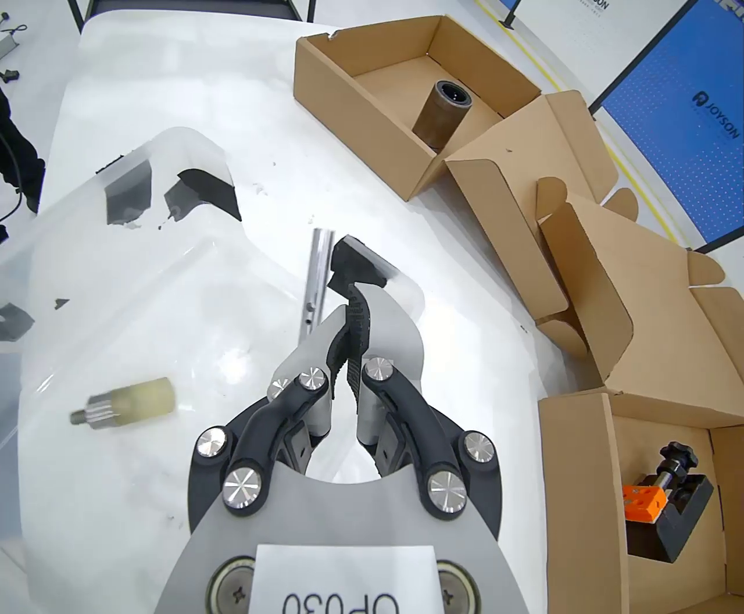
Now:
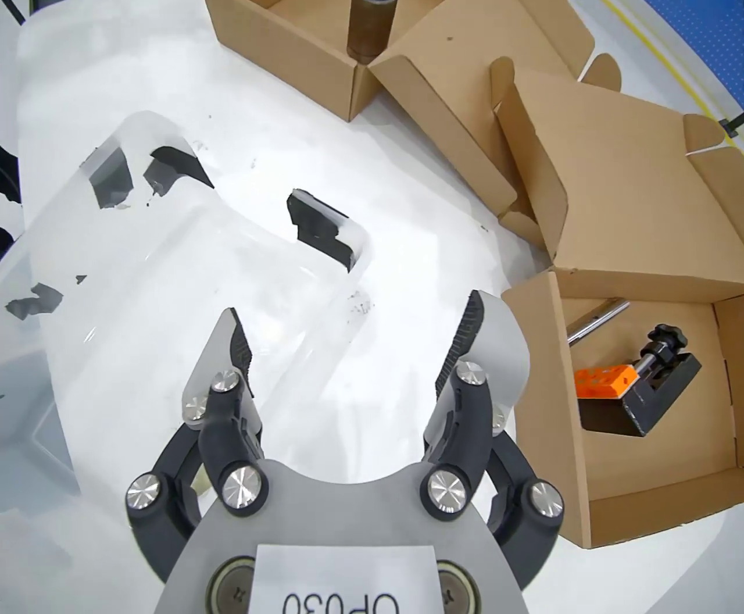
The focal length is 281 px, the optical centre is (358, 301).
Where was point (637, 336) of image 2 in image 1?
[649, 452]
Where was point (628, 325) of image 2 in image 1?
[642, 442]
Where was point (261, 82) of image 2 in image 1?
[328, 143]
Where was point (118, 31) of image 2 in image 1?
[189, 53]
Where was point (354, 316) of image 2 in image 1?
hidden
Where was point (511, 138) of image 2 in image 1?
[560, 251]
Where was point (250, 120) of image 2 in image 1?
[312, 175]
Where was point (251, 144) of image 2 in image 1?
[310, 199]
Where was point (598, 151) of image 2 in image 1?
[628, 276]
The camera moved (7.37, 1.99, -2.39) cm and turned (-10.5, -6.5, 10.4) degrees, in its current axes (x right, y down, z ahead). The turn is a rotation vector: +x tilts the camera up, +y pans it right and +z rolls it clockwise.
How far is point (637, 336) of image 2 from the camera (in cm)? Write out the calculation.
Match in image 1: (649, 452)
Lens distortion: too large to triangulate
Estimated depth: about 28.6 cm
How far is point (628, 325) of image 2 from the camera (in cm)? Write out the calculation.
Match in image 1: (642, 442)
Lens distortion: too large to triangulate
Estimated depth: about 28.7 cm
